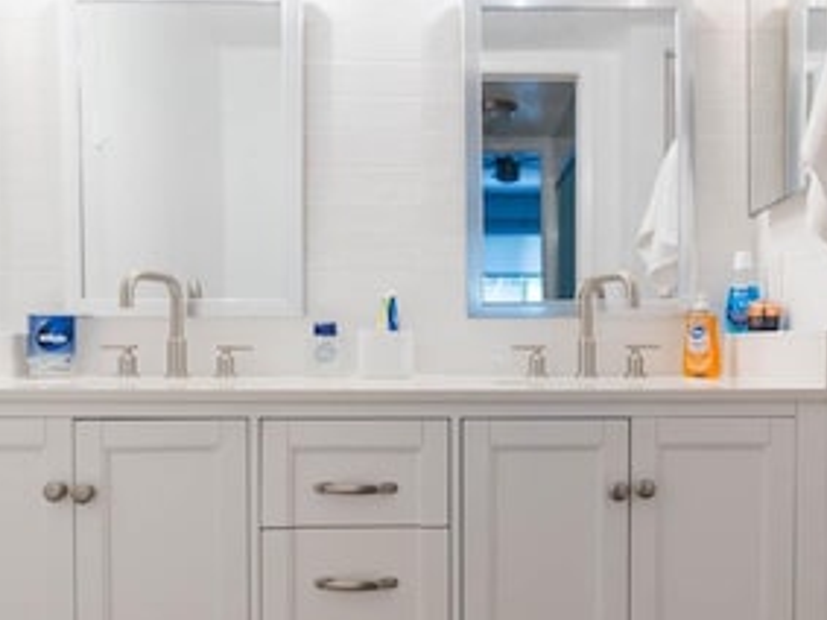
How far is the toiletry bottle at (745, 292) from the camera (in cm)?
194.2
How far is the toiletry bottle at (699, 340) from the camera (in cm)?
194.8
